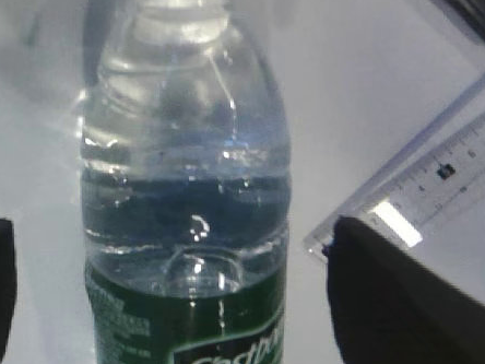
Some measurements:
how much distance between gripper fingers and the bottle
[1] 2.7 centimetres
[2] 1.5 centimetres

1

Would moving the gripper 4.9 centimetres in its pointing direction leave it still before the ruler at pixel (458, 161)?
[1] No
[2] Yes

2

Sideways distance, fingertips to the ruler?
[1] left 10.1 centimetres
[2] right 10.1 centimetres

2

